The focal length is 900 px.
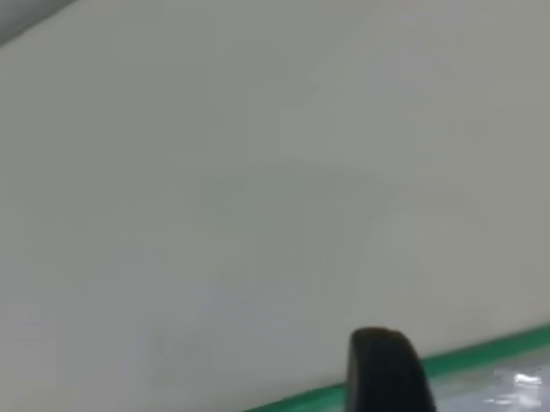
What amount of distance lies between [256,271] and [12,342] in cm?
11.5

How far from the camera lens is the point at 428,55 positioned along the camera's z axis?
0.47m

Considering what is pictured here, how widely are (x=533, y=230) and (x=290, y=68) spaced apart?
0.14 metres

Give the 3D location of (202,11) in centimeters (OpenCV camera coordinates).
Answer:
(-3.7, -10.0, 45.9)

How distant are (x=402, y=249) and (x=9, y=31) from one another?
21.3 centimetres

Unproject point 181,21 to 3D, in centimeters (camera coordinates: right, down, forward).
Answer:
(-4.8, -9.5, 45.7)

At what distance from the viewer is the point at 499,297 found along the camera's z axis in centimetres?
41.8

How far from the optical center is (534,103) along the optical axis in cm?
46.5

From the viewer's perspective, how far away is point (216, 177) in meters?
0.43

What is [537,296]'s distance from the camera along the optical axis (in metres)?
0.42

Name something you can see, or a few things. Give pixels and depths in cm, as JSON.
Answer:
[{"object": "green zipper", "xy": [328, 405], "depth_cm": 39.3}]

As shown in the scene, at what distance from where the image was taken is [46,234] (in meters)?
0.39

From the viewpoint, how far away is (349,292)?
0.42 m

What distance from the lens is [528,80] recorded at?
0.47 meters

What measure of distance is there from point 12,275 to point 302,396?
134 mm
